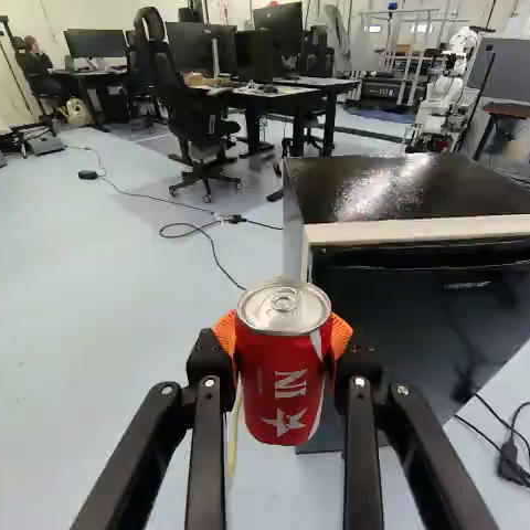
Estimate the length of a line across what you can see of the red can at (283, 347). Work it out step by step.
Actual size ≈ 11.0 cm
Opposite edges: (283, 278), (283, 444)
Size in pixels = 444 − 278 = 166 px
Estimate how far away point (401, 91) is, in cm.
489.4
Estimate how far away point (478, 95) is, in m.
2.507
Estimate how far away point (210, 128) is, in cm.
185.0
